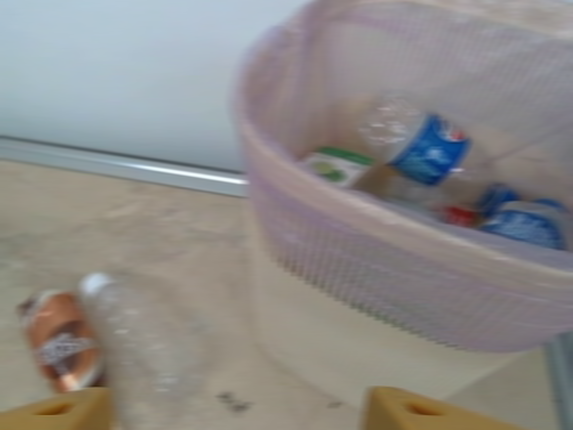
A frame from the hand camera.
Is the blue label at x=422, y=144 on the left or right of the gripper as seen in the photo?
right

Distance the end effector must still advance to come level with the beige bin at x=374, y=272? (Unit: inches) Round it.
5

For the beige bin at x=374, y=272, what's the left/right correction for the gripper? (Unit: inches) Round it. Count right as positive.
3

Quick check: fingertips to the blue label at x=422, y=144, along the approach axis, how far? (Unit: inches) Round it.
12

